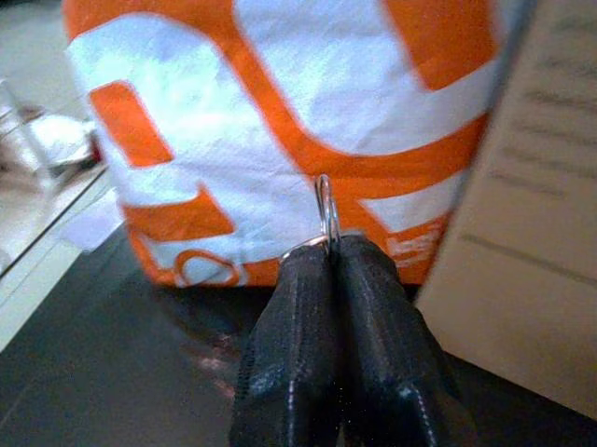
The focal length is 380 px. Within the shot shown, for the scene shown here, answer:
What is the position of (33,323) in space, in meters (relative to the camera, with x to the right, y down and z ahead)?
(-0.232, 0.091, 0.331)

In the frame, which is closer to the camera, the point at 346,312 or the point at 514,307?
the point at 346,312

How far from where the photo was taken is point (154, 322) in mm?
331

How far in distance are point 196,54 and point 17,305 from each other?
29.7 centimetres

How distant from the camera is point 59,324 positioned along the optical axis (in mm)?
330

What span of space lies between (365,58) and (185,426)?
27.0 cm

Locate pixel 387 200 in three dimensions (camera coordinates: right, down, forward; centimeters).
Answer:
(5.9, -1.3, 24.6)

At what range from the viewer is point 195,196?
0.265 meters

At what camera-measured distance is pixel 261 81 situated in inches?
8.20

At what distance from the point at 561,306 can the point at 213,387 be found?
24.3 cm

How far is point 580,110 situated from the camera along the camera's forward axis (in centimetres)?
16.0

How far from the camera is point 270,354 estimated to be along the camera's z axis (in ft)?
0.199

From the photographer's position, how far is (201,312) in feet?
1.106

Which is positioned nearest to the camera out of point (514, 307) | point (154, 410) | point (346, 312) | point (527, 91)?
point (346, 312)

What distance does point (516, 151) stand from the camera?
7.25 inches

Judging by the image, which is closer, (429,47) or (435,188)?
(429,47)

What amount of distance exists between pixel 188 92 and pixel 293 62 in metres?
0.067

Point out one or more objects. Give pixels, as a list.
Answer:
- thin metal key ring (326, 208)
